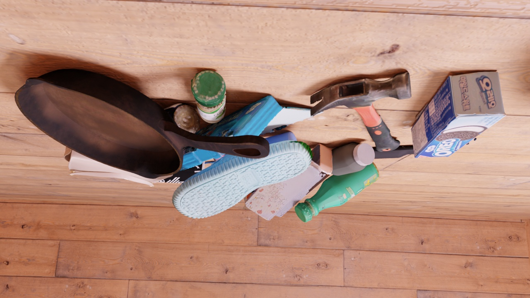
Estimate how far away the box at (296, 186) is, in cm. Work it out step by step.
Edges: (249, 209), (331, 149)
Actual size ≈ 22.3 cm
Size in pixels = √((331 − 249)² + (209 − 149)²) = 102 px
Focal length ≈ 380 px
Depth = focal length × actual size / size in pixels = 380 × 22.3 / 102 = 83.1 cm
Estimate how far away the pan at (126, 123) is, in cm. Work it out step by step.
Edges: (46, 73), (261, 157)
Actual size ≈ 30.9 cm
Size in pixels = √((261 − 46)² + (157 − 73)²) = 231 px
Depth = focal length × actual size / size in pixels = 380 × 30.9 / 231 = 50.8 cm
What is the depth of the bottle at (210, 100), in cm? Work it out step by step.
Edges: (208, 70), (208, 123)
Actual size ≈ 7.0 cm
Size in pixels = 123 − 70 = 53 px
Depth = focal length × actual size / size in pixels = 380 × 7.0 / 53 = 50.2 cm
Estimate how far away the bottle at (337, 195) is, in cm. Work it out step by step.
Edges: (298, 216), (375, 165)
Actual size ≈ 21.2 cm
Size in pixels = √((375 − 298)² + (216 − 165)²) = 92 px
Depth = focal length × actual size / size in pixels = 380 × 21.2 / 92 = 87.6 cm
